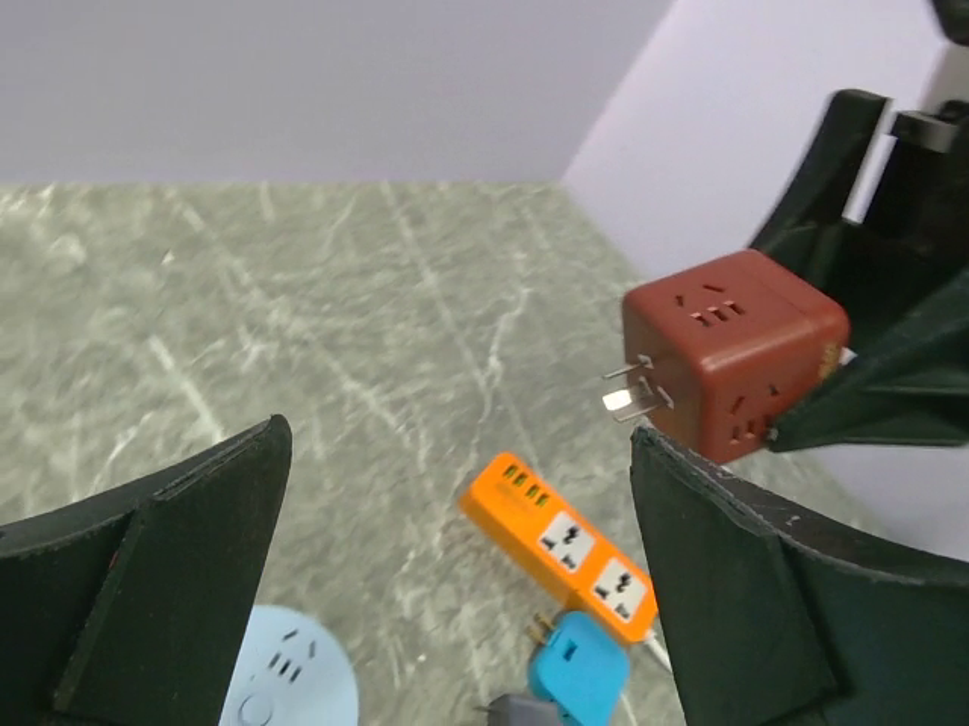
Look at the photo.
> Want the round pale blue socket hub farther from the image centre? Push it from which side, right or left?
right
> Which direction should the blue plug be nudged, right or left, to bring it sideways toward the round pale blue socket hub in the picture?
left
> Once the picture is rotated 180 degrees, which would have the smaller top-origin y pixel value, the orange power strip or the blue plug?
the blue plug
